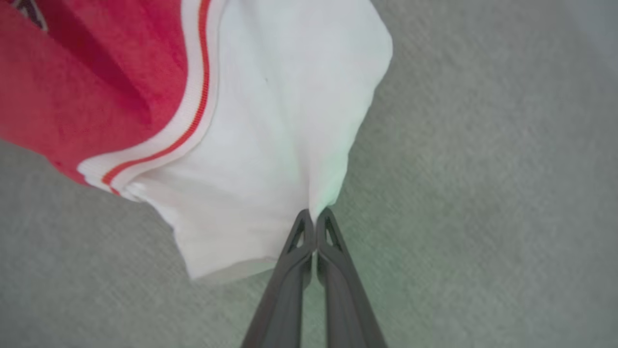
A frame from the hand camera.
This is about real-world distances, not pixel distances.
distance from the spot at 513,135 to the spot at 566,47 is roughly 3.2 inches
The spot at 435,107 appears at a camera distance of 5.1 inches.
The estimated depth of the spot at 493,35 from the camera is 5.4 inches.
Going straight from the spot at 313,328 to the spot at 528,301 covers 5.3 inches.
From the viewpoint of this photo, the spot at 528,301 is 5.6 inches away.
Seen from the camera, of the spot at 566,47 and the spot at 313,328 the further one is the spot at 566,47.
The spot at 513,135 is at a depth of 5.4 inches.
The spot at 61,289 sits 4.8 inches from the camera.
